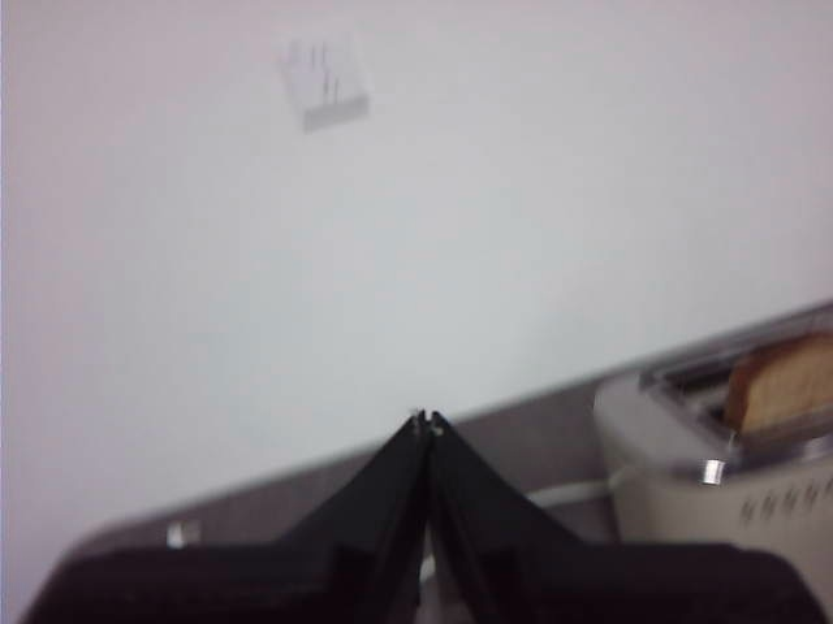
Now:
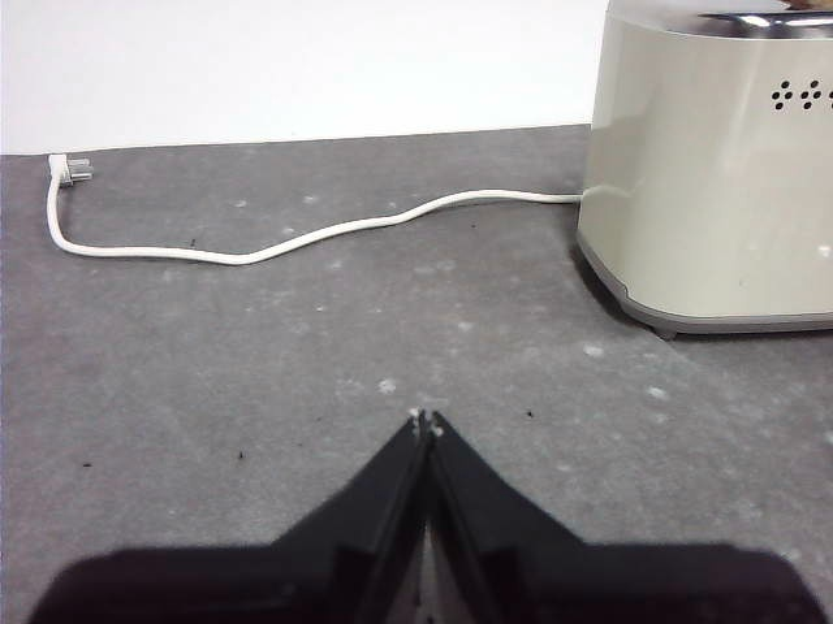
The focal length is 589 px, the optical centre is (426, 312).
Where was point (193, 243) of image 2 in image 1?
out of view
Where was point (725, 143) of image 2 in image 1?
hidden
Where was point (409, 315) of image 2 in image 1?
out of view
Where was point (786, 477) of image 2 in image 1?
out of view
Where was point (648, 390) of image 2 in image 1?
out of view
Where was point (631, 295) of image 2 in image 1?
out of view
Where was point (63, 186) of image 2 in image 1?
hidden
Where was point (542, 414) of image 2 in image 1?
out of view
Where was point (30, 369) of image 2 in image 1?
out of view
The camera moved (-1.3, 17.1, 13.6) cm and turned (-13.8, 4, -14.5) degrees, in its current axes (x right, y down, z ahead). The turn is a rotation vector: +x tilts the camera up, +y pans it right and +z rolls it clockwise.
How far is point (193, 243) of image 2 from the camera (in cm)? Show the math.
In image 1: out of view, so can't triangulate
Estimated depth ~ 48.6 cm
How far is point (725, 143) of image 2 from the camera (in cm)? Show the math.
In image 1: hidden, so can't triangulate
Estimated depth ~ 28.5 cm
